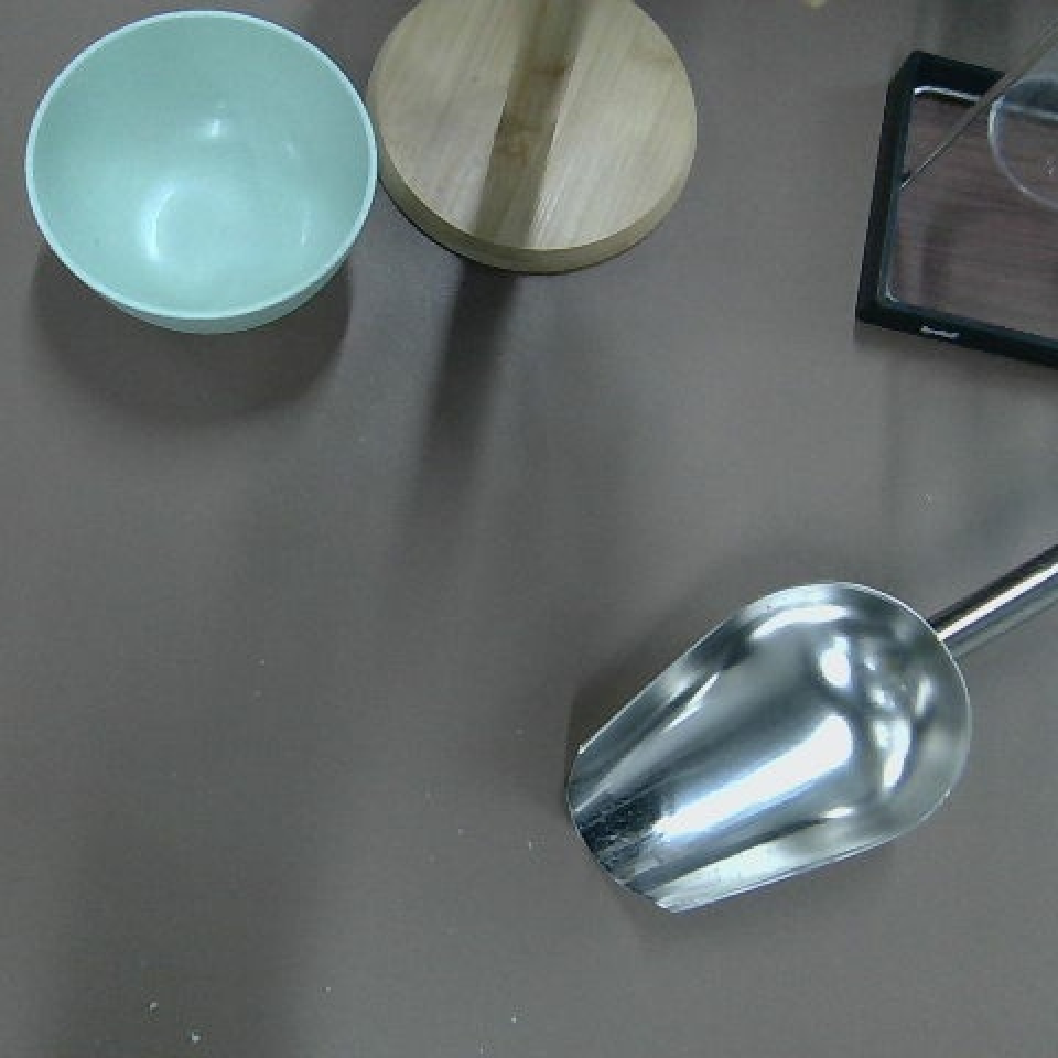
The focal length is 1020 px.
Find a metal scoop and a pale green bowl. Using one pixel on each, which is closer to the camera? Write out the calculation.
Metal scoop: pixel (807, 732), depth ≈ 38.7 cm
Pale green bowl: pixel (203, 155), depth ≈ 44.0 cm
Comparison: 38.7 < 44.0
Closer: metal scoop
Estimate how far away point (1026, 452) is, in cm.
44.2
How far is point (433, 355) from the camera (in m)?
0.44
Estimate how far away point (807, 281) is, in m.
0.46
